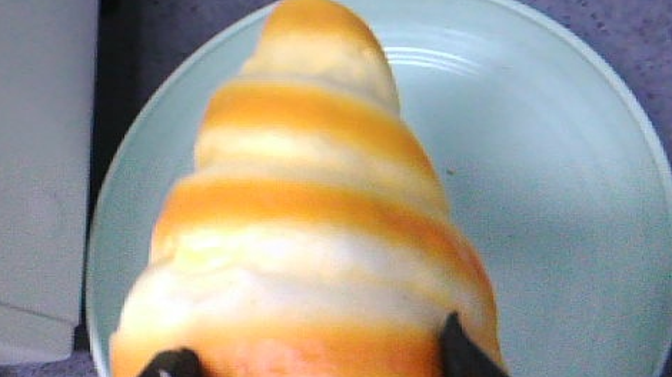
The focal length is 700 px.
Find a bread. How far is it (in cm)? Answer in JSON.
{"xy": [312, 266], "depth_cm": 9.9}
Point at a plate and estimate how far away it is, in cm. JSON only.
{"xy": [546, 153], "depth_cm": 24.1}
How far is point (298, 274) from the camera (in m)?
0.099
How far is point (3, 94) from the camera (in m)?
0.225
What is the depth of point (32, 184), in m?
0.233
